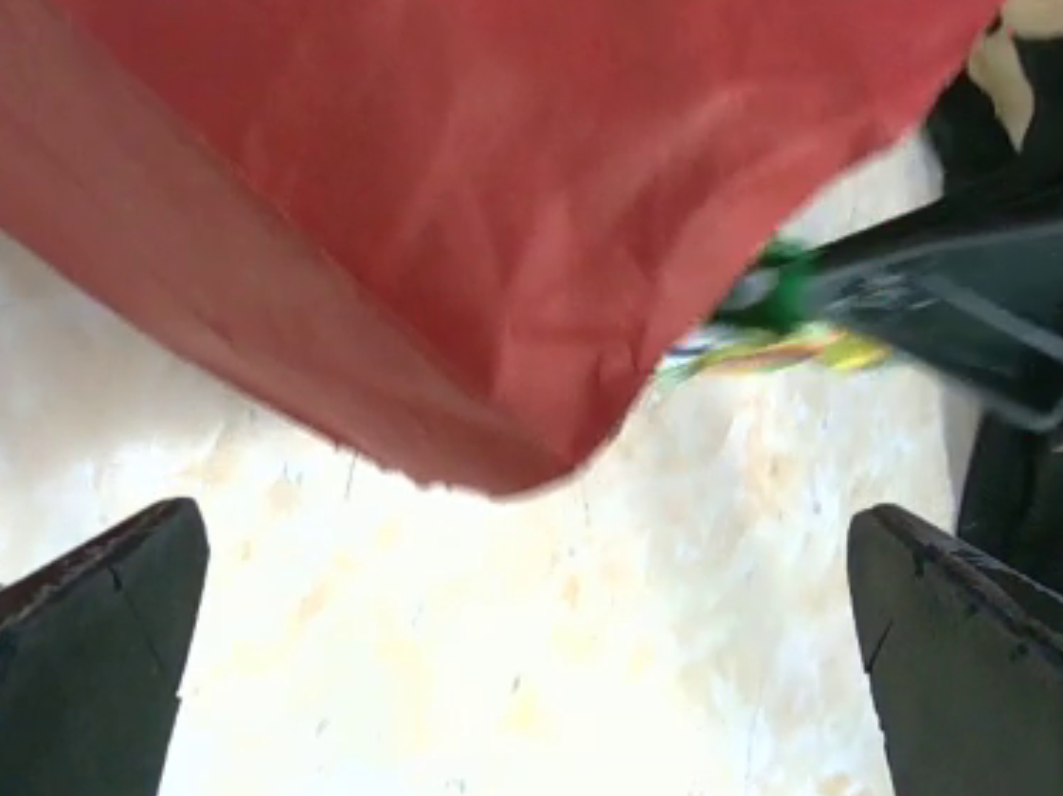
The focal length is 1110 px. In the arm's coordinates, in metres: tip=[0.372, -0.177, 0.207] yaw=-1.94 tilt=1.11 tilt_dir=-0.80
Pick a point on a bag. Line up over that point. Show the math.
Bag: pixel (407, 49)
Going straight down, the gripper lands at: (80, 508)
Error right in the image ≈ -0.010 m (as if seen from straight overhead; perspective puts the point's pixel right of the landing spot)
Error up in the image ≈ 0.070 m
Image right, in the arm's axes = (cos(yaw), sin(yaw)) = (cos(-1.94), sin(-1.94)) = (-0.361, -0.933)
Image up, in the arm's axes = (-sin(yaw), cos(yaw)) = (0.933, -0.361)
Move = error right × image right + error up × image up = -0.010 × (-0.361, -0.933) + 0.070 × (0.933, -0.361) = (0.069, -0.016) m
Goal = tip + move = (0.372, -0.177) + (0.069, -0.016) = (0.441, -0.193) m
Length of the move = √(0.069² + (-0.016)²) = 0.071 m
Lined up to begin with (within 0.02 m)? 0.071 ≥ 0.02, so no
